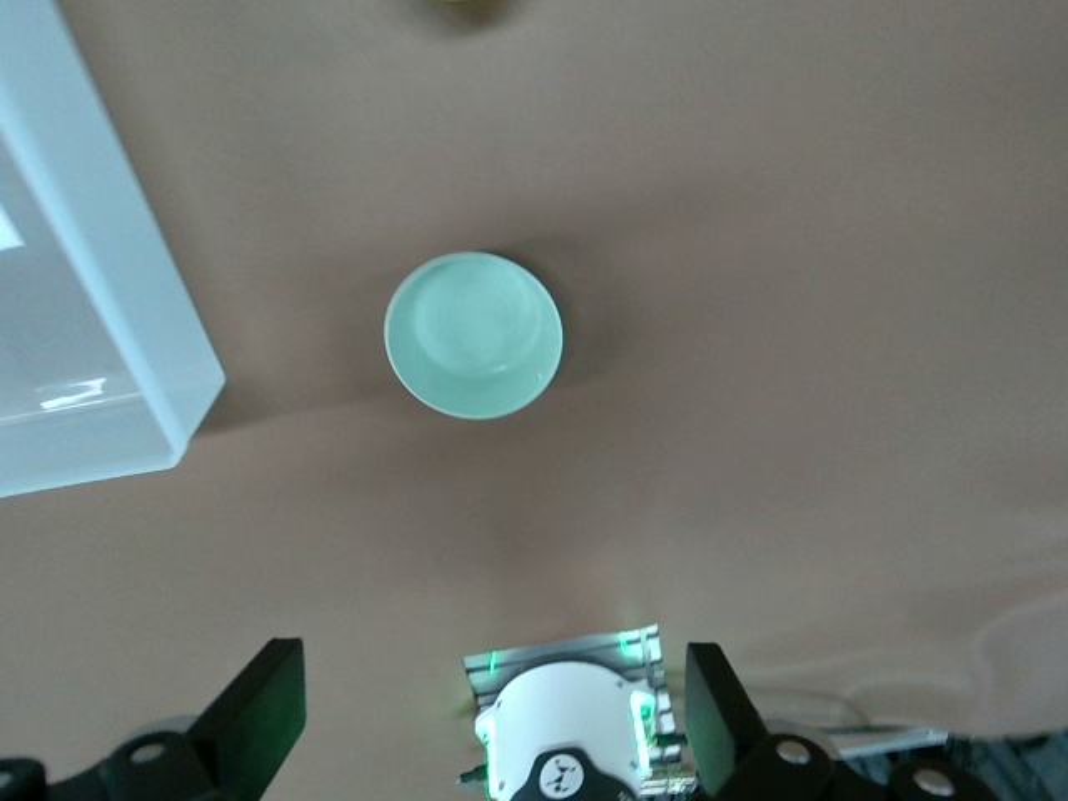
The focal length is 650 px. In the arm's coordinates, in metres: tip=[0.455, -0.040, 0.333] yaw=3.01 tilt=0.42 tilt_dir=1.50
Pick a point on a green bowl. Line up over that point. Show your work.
Green bowl: at (473, 324)
Where the gripper would land: (509, 269)
Offset right in the image ≈ -0.028 m
Offset up in the image ≈ -0.043 m
Image right, in the arm's axes = (cos(yaw), sin(yaw)) = (cos(3.01), sin(3.01)) = (-0.991, 0.131)
Image up, in the arm's axes = (-sin(yaw), cos(yaw)) = (-0.131, -0.991)
Move = offset right × image right + offset up × image up = -0.028 × (-0.991, 0.131) + (-0.043) × (-0.131, -0.991) = (0.033, 0.039) m
Goal = tip + move = (0.455, -0.040) + (0.033, 0.039) = (0.488, -0.001) m
Length of the move = √(0.033² + 0.039²) = 0.051 m
Lined up to begin with (within 0.02 m)? 0.051 ≥ 0.02, so no
